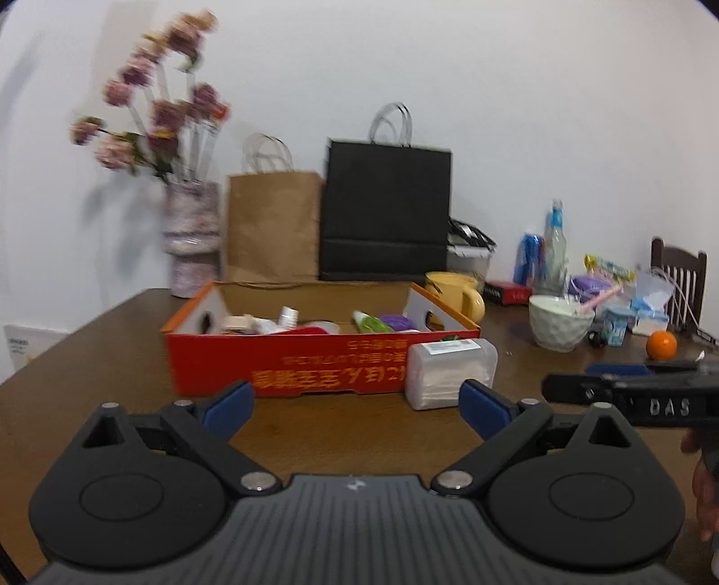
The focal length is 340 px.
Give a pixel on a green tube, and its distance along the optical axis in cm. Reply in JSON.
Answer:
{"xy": [371, 323], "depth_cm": 48.3}

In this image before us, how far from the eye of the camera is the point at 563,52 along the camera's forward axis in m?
0.644

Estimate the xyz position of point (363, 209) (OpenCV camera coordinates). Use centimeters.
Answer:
(1.0, -17.4, 62.9)

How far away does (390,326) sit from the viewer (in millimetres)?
492

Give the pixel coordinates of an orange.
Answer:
(662, 344)

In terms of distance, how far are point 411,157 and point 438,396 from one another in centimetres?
48.1

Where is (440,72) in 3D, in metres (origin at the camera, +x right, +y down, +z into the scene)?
(0.198, -0.549, 0.657)

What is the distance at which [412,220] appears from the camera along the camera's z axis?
25.13 inches

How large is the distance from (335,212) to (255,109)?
327mm

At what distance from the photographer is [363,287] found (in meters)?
0.540

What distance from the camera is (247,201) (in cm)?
66.1

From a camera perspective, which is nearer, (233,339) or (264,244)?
(233,339)

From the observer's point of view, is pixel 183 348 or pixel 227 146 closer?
pixel 183 348

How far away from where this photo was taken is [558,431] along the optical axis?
8.1 cm

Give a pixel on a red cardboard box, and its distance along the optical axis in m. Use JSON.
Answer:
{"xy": [288, 365], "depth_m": 0.310}

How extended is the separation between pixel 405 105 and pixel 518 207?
37.7 cm

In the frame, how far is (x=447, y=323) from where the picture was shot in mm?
420

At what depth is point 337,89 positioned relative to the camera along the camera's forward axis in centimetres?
65.3

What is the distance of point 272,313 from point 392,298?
0.197 m

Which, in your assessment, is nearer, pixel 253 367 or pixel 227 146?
pixel 253 367

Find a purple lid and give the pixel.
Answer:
(398, 322)
